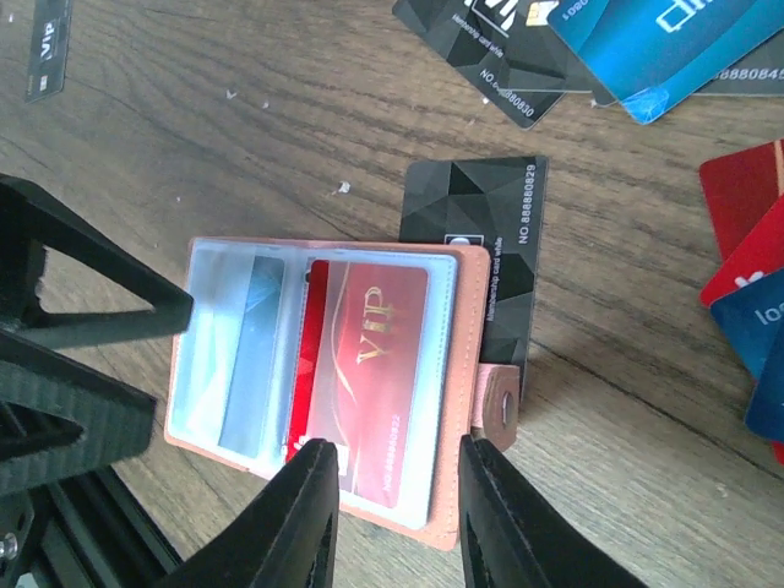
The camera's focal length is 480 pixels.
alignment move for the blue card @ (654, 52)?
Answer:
Right: 7.8 centimeters, then up: 7.7 centimeters
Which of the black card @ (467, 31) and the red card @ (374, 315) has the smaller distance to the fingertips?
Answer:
The red card
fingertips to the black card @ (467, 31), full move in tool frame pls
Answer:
Right: 2.6 centimeters, then up: 8.6 centimeters, then forward: 13.3 centimeters
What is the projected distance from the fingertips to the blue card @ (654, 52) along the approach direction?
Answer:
Around 9.1 centimeters
